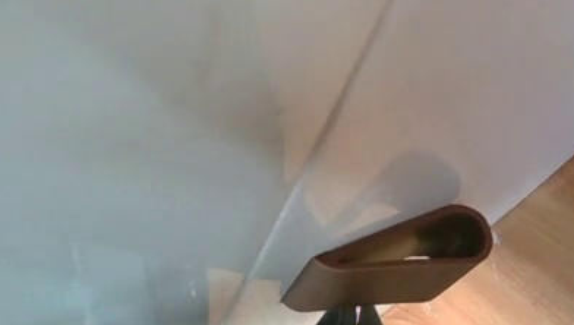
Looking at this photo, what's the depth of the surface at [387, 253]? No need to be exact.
approx. 4 in
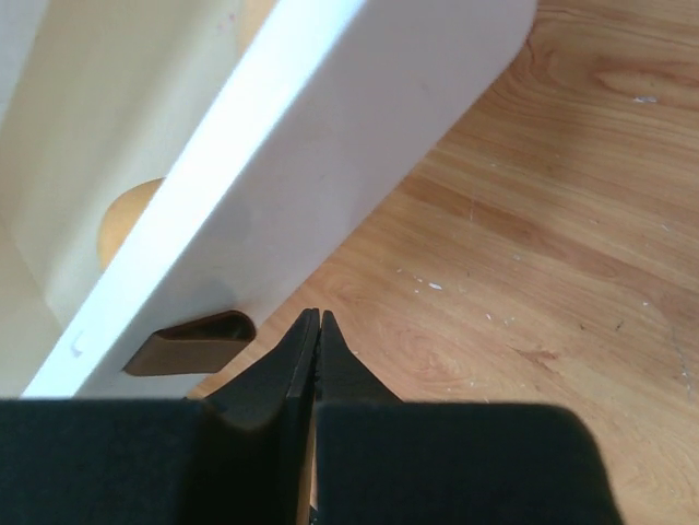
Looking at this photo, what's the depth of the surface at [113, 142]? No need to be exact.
approx. 8 in
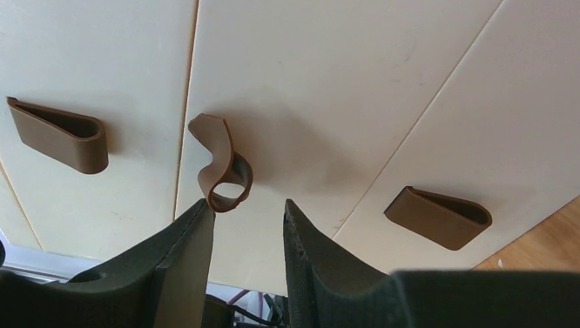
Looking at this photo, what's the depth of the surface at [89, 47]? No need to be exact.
approx. 4 in
